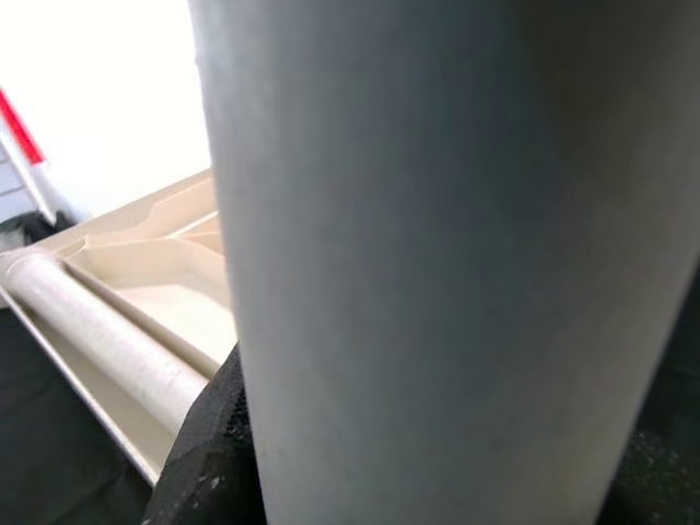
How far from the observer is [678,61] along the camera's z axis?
0.042 m

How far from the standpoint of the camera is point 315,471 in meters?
0.062

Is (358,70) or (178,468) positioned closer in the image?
(358,70)

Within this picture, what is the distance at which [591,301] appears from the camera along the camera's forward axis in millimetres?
49

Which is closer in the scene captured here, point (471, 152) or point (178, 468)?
point (471, 152)

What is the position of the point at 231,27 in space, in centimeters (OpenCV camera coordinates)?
(-1.3, -2.4, 4.6)

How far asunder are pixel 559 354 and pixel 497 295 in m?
0.012

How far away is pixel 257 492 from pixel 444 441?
0.030 metres

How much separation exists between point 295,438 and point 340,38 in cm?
5.0

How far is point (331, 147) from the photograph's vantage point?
0.151ft

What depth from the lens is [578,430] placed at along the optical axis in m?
0.058

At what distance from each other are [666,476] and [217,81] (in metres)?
0.079

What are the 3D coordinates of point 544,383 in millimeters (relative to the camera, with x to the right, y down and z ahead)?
(23, 15, 53)

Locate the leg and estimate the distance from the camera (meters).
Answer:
(438, 263), 0.047 meters

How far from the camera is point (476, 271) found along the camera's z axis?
47 millimetres

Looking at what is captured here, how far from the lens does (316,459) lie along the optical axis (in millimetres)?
61

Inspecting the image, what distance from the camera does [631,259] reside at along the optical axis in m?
0.049

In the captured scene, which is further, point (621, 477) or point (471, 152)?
point (621, 477)
